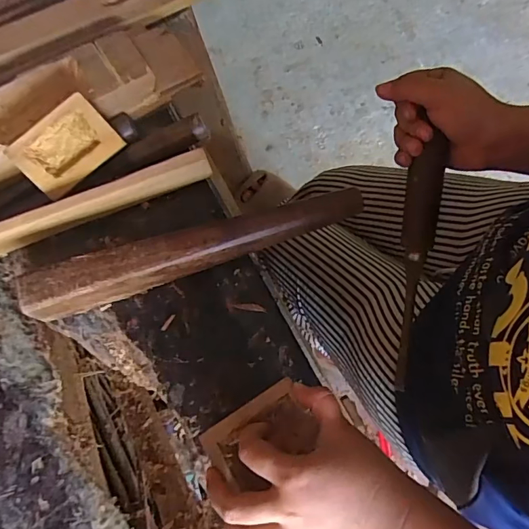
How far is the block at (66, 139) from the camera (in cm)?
44.9
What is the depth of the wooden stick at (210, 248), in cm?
44.7
